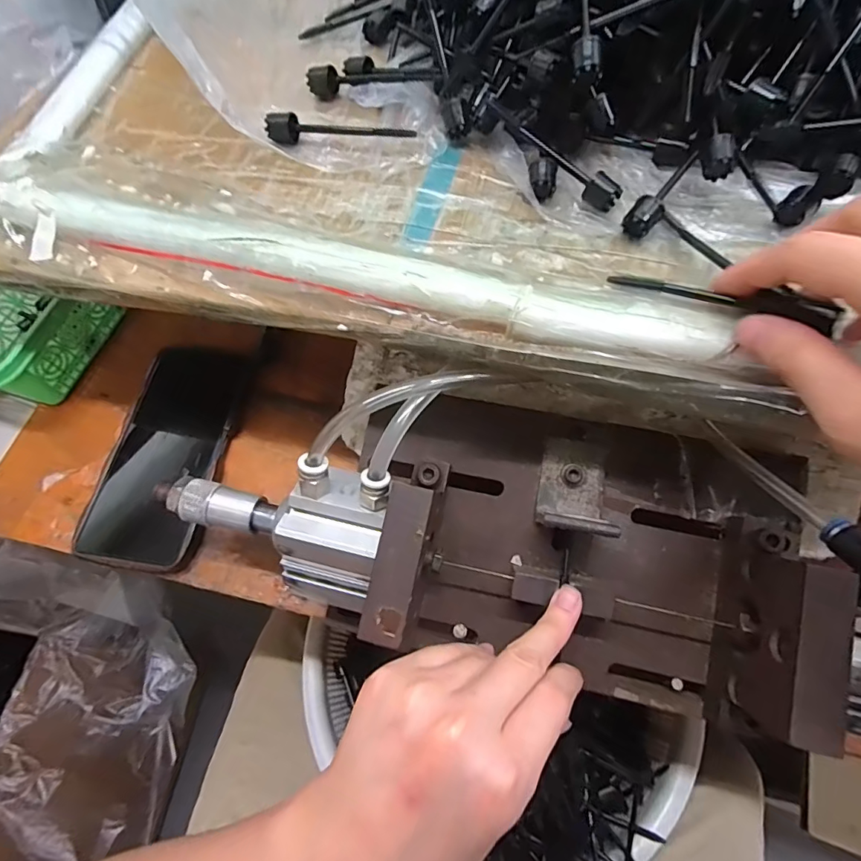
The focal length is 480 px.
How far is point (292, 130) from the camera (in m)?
0.27
